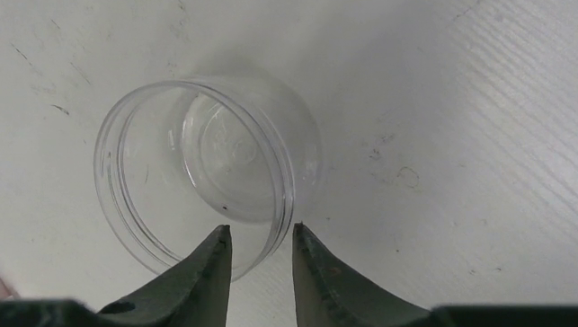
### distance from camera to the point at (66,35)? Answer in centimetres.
21.6 centimetres or so.

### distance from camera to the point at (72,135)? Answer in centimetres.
23.5 centimetres or so.

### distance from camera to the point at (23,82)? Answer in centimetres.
23.6 centimetres or so.

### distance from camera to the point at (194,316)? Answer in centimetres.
7.0 centimetres or so.

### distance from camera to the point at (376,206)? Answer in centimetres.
18.5 centimetres or so.

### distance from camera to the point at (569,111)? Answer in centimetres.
15.2 centimetres or so.

